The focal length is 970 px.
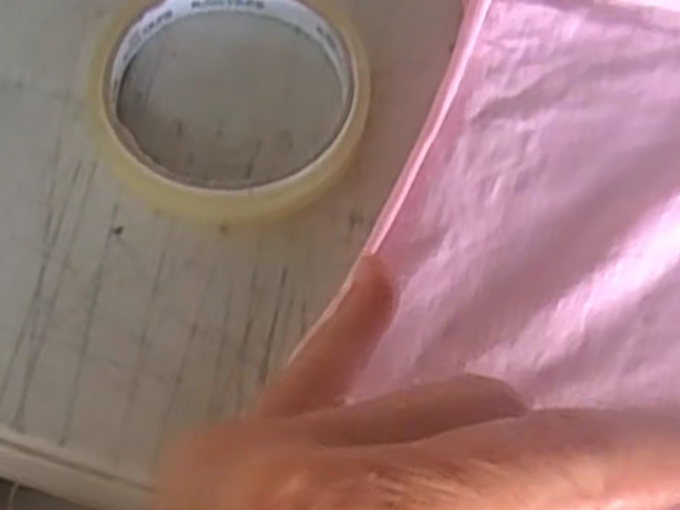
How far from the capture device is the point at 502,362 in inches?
10.99

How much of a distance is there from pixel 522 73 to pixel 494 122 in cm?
2.2

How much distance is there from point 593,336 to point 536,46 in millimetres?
101

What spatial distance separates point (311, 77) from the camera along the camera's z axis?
1.061 ft

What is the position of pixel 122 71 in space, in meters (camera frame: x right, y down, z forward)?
(-0.072, -0.060, 0.316)

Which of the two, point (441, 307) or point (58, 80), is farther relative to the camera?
point (58, 80)

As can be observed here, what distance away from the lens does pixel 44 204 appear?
11.57 inches

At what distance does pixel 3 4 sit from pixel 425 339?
18.3cm

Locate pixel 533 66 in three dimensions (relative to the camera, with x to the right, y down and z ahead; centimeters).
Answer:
(6.2, -6.1, 32.5)

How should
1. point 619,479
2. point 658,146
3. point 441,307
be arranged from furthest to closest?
point 658,146 → point 441,307 → point 619,479

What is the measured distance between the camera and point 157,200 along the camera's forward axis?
296mm

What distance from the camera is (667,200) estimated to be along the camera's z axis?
30.3cm

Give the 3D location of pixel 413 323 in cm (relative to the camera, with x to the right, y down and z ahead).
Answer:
(2.1, 2.0, 28.1)

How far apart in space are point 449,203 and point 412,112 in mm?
38

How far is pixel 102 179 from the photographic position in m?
0.299

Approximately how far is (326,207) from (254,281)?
0.033 m

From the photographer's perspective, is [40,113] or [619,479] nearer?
[619,479]

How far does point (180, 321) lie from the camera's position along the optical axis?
0.922 feet

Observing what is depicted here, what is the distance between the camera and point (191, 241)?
0.292 m

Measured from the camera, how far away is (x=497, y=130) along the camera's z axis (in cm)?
31.2

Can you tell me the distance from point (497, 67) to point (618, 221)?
64 mm

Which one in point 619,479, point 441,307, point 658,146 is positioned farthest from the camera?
point 658,146

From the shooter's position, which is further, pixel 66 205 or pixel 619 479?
pixel 66 205
